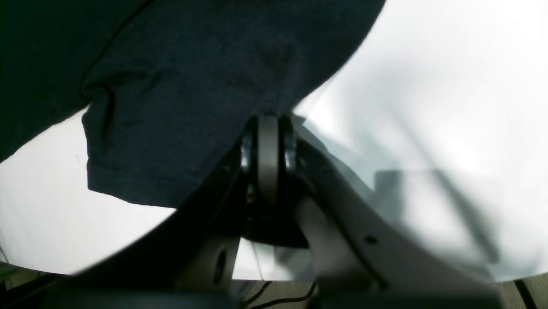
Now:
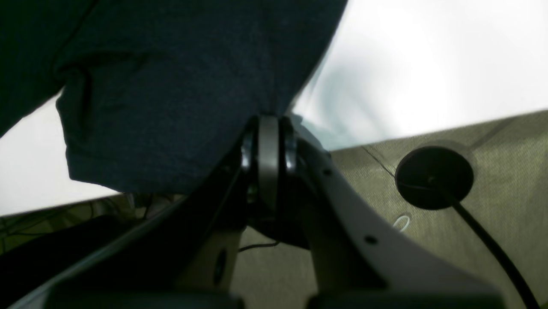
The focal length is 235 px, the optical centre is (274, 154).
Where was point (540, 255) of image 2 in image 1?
out of view
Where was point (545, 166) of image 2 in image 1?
out of view
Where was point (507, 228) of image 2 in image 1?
out of view
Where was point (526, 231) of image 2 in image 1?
out of view
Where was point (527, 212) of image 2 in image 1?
out of view
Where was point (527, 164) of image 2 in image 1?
out of view
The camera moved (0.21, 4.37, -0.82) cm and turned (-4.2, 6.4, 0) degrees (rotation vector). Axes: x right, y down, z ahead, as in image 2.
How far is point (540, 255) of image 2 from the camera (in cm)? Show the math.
In image 1: out of view, so can't triangulate
Depth by eye ~ 72.9 cm
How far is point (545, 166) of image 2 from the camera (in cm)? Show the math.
In image 1: out of view, so can't triangulate
Depth by eye ~ 66.8 cm
